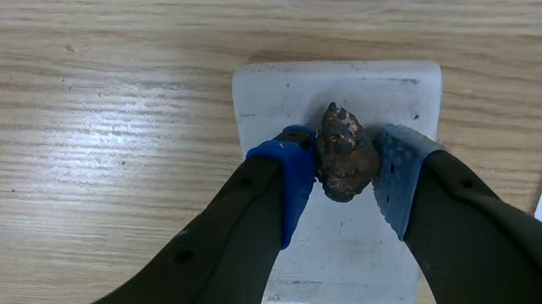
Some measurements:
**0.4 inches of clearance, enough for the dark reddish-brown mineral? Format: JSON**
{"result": false}

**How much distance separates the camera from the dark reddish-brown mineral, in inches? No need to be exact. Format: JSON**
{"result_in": 5}

